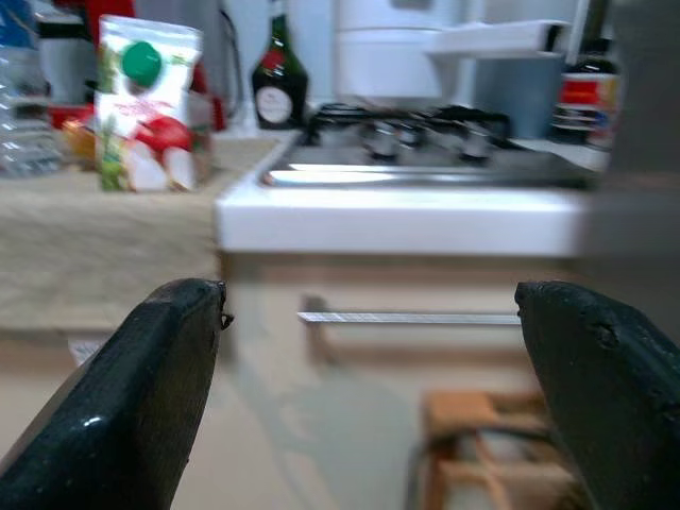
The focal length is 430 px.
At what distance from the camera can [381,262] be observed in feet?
1.083

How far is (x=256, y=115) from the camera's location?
72.8 cm

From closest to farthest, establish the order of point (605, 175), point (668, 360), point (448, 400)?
1. point (668, 360)
2. point (605, 175)
3. point (448, 400)

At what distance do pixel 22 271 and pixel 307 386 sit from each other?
0.784 feet

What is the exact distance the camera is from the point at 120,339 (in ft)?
0.219

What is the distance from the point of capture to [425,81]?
0.568 metres

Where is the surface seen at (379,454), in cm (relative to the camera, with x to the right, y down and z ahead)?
(3.9, 19.2, 40.4)

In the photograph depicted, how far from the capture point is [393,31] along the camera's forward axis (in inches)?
21.66

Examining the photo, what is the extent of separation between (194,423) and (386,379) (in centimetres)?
30.5

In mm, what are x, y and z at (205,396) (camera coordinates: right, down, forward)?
(-28, 32, 93)

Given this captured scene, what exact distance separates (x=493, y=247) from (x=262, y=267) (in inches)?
6.84

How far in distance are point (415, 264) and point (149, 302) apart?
267 mm

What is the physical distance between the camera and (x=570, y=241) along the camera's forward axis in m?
0.304

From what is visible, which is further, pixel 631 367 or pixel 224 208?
pixel 224 208

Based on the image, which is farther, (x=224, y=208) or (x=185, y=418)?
(x=224, y=208)

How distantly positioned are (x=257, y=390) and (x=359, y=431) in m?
0.101

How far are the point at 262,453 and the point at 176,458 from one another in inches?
14.84

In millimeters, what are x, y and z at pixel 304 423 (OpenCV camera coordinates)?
(-31, 159, 396)

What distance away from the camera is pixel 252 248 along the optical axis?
32.2 centimetres

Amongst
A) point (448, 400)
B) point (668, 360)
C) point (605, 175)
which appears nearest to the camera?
point (668, 360)

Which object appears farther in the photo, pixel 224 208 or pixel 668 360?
pixel 224 208

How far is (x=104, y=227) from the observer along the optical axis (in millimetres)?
310

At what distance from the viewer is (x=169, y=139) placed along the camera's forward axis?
31.3cm
